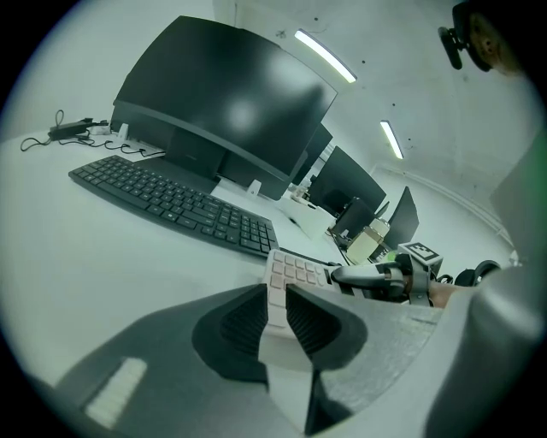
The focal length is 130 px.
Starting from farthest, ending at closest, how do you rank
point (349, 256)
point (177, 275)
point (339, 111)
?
point (339, 111) → point (349, 256) → point (177, 275)

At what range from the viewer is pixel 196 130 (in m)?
0.224

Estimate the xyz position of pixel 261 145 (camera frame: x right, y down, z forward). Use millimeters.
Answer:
(-30, -176, 278)

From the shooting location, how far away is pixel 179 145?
285 millimetres

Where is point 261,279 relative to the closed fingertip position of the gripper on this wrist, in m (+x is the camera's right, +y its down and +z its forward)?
(-0.027, 0.031, 0.063)

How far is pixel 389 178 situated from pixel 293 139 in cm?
417.8

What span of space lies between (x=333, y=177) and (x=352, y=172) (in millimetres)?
144

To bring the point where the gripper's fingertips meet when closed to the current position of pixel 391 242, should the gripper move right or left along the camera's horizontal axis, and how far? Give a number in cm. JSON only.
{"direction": "right", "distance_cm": 61.6}

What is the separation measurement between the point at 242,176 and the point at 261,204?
0.426ft

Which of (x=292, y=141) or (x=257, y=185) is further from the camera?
(x=257, y=185)

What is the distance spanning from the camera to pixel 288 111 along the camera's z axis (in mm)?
258

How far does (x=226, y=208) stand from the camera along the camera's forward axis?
0.251m

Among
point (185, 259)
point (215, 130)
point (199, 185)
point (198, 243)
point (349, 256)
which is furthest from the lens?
point (349, 256)

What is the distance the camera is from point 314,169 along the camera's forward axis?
10.093ft

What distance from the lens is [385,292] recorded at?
5.54 inches

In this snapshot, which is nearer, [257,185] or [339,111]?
[257,185]

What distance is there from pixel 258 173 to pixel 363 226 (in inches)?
28.93

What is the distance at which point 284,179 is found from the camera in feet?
1.084

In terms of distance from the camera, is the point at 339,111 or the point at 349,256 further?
the point at 339,111

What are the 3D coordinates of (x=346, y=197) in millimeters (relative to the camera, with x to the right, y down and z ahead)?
(496, -155, 815)

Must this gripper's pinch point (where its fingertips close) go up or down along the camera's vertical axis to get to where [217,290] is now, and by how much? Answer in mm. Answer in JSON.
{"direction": "down", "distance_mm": 25}

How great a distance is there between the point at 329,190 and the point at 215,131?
29.09 inches

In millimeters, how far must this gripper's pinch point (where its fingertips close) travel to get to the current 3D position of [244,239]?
112

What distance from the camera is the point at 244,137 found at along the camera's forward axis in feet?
0.854

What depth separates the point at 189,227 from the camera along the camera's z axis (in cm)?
15.9

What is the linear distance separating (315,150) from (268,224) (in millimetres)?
571

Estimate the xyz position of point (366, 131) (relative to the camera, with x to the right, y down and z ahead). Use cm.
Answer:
(235.2, -227.3, 251.2)
